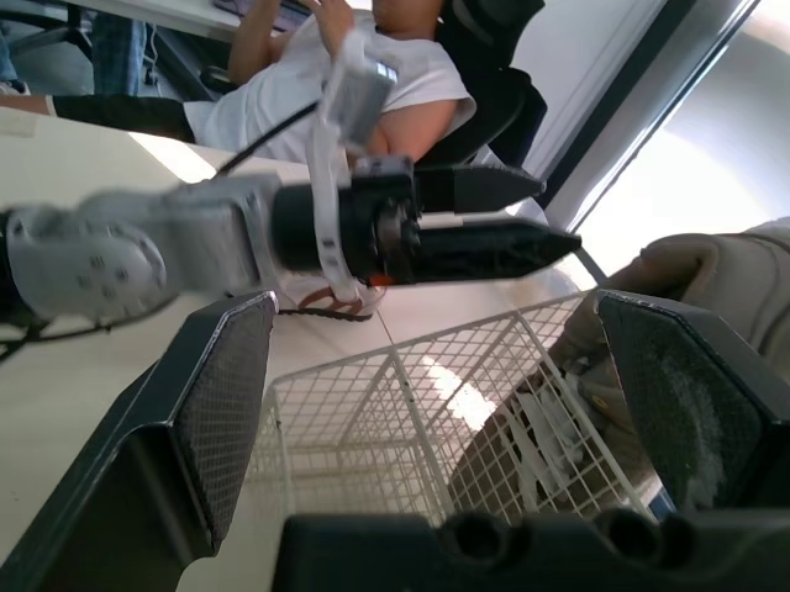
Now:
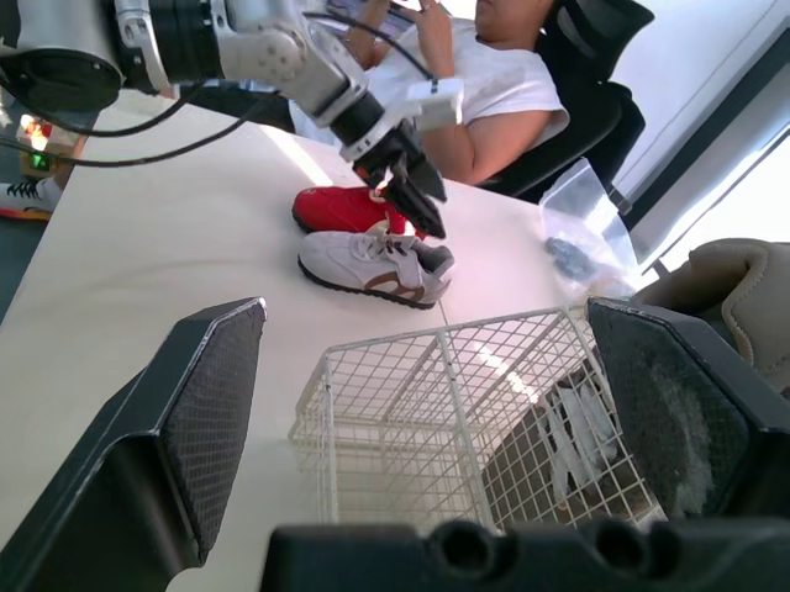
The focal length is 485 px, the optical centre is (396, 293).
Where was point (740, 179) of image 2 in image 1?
[634, 153]
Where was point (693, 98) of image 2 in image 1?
[586, 79]
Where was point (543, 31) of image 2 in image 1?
[441, 20]
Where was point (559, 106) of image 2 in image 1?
[466, 94]
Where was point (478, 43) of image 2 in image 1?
[378, 34]
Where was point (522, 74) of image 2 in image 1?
[426, 64]
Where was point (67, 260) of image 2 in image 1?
out of view
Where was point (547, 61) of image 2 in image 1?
[448, 49]
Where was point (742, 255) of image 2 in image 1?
[693, 252]
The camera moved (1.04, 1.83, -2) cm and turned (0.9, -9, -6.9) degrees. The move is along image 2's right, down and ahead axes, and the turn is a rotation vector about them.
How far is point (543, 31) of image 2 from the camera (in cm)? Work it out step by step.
In image 1: (441, 20)
Lens distortion: small
Corrected for the turn = (441, 20) rotated by (-0.9, 9, 6.9) degrees = (552, 33)
Parallax in x = 552 − 543 = 9 px, too small to triangulate
Estimated depth ≈ 104.1 cm
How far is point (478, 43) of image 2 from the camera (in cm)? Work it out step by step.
In image 1: (378, 34)
Lens distortion: small
Corrected for the turn = (378, 34) rotated by (-0.9, 9, 6.9) degrees = (485, 45)
Parallax in x = 485 − 478 = 7 px, too small to triangulate
Estimated depth ≈ 100.5 cm
